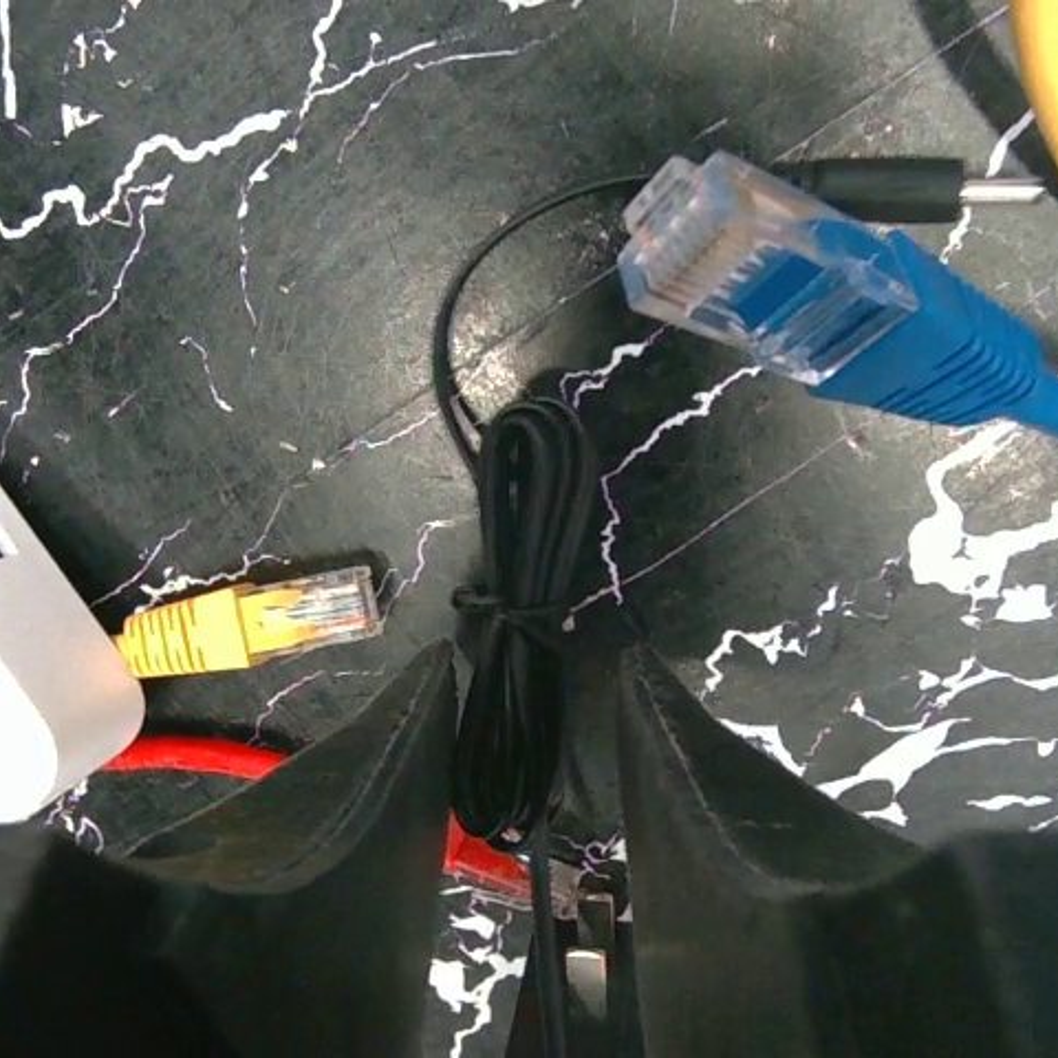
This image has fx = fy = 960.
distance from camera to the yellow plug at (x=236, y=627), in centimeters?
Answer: ~15.4 centimeters
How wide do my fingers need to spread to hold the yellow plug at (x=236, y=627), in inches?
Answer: ~0.5 inches
